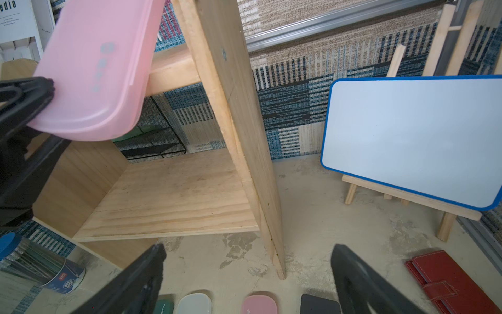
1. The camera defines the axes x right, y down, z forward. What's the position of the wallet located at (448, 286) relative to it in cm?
(34.9, 21.2, 30.6)
